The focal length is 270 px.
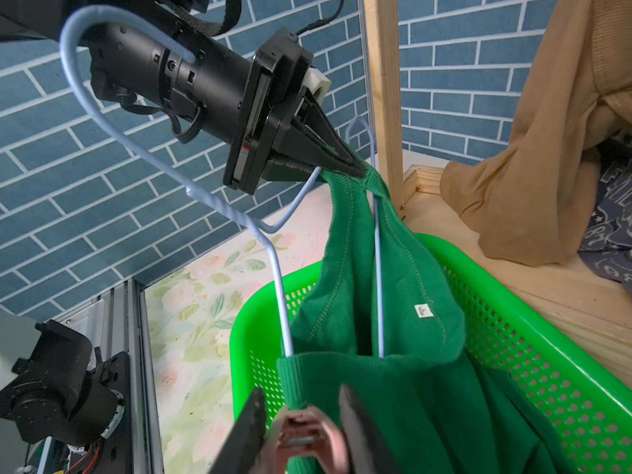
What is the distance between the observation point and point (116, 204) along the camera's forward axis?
50.8cm

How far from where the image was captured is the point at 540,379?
0.224 meters

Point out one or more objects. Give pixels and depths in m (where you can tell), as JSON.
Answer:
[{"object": "pink plastic clothespin", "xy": [300, 435]}, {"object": "green perforated basket", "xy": [509, 307], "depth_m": 0.243}]

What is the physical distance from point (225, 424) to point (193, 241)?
0.419 meters

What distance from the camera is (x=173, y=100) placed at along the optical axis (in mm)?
182

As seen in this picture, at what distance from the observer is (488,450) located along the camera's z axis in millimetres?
201

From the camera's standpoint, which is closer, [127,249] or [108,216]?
[108,216]

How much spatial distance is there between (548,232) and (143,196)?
65.1 centimetres

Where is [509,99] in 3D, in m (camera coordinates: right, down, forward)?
(0.341, -0.227, 0.508)

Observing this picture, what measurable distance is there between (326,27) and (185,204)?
48.0cm

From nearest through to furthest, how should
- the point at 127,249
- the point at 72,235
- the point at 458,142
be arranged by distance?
1. the point at 72,235
2. the point at 127,249
3. the point at 458,142

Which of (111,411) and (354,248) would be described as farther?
(111,411)

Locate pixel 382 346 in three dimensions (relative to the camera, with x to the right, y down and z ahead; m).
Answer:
(0.051, 0.080, 0.211)

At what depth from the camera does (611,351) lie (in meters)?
0.266

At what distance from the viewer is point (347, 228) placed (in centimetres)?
21.2

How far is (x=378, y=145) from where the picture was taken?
0.409m

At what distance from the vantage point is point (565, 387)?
20.6 cm

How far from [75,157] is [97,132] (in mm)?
57
